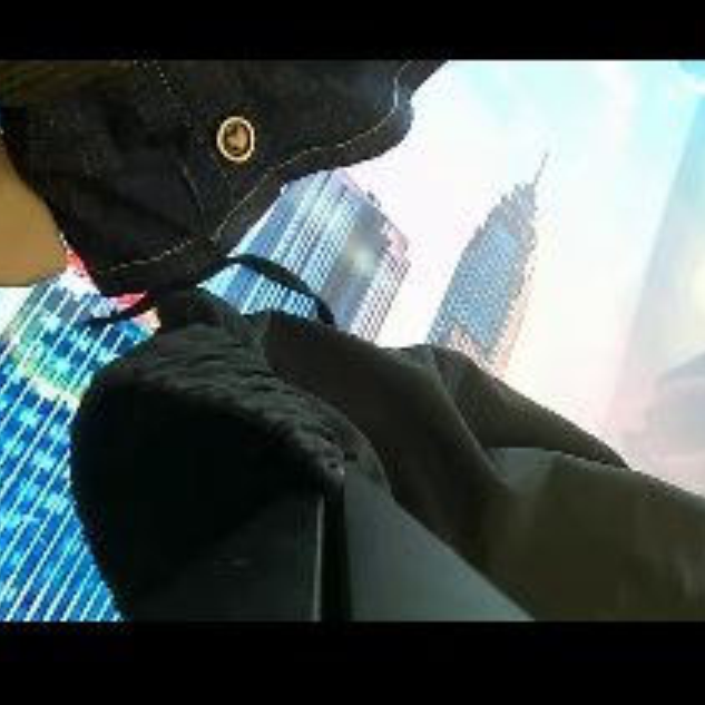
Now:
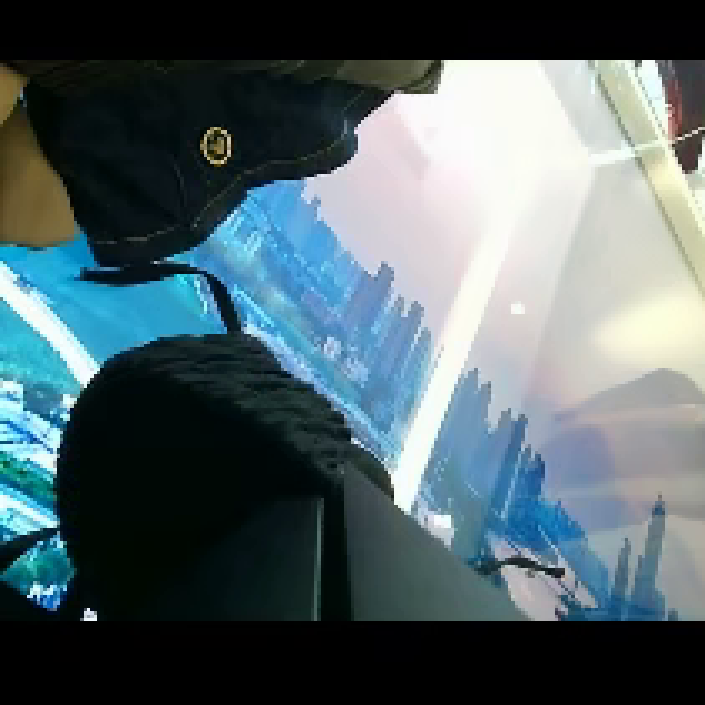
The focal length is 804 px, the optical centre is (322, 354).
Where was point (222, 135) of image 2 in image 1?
[242, 125]
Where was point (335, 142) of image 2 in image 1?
[384, 119]
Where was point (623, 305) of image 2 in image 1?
out of view
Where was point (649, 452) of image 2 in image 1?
out of view
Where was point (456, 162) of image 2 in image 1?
[542, 119]
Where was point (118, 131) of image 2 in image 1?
[103, 140]
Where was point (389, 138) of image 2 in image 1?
[459, 100]
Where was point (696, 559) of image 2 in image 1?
out of view
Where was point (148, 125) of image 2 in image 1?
[144, 126]
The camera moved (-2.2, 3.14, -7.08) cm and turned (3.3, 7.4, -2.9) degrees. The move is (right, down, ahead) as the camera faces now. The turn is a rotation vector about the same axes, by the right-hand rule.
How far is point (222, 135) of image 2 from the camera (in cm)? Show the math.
Match in image 1: (242, 125)
Lens distortion: small
With the camera's turn undone = (242, 125) rotated by (-3.3, -7.4, 2.9) degrees = (148, 164)
Parallax in x = 148 - 222 = -74 px
Pixels from centre = 148 - 322 = -174 px
Depth = (focal length * move right - pixels from centre * move ahead) / parallax = (804 * (-2.2) - (-174) * (-7.08)) / (-74) = (-1768.8 - 1231.92) / (-74) = -3000.72 / (-74) = 40.6 cm
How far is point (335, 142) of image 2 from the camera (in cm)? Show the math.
Match in image 1: (384, 119)
Lens distortion: small
With the camera's turn undone = (384, 119) rotated by (-3.3, -7.4, 2.9) degrees = (290, 170)
Parallax in x = 290 - 335 = -45 px
Pixels from centre = 290 - 322 = -32 px
Depth = (focal length * move right - pixels from centre * move ahead) / parallax = (804 * (-2.2) - (-32) * (-7.08)) / (-45) = (-1768.8 - 226.56) / (-45) = -1995.36 / (-45) = 44.3 cm
